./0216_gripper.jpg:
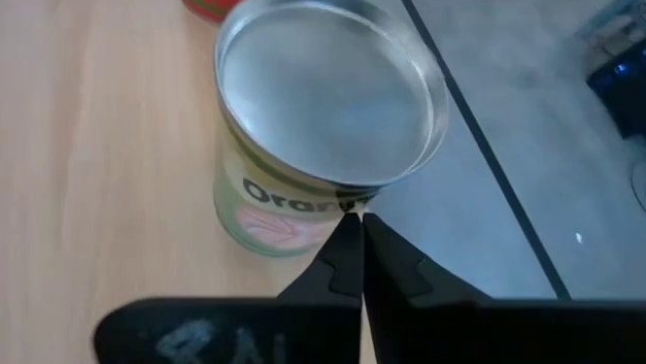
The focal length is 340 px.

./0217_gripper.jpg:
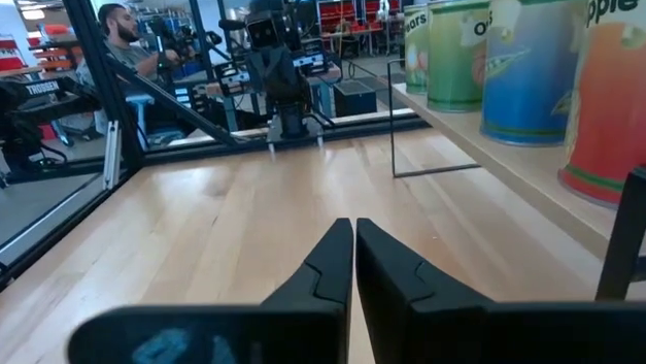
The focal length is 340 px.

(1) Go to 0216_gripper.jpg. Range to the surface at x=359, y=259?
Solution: 2.9 inches
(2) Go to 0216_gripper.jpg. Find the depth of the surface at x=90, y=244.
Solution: 5.6 inches
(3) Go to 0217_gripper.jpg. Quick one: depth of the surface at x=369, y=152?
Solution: 26.0 inches
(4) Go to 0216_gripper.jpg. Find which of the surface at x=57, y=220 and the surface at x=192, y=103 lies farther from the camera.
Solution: the surface at x=192, y=103
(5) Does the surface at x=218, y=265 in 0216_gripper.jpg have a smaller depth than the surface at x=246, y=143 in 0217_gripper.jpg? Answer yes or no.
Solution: yes
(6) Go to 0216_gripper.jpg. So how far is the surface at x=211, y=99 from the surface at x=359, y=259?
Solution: 5.8 inches
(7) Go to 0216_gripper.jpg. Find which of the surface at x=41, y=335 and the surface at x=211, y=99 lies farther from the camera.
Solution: the surface at x=211, y=99
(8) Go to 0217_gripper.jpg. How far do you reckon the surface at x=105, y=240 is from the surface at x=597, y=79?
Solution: 21.7 inches
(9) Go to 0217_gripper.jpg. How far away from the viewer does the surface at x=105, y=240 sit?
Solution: 18.4 inches
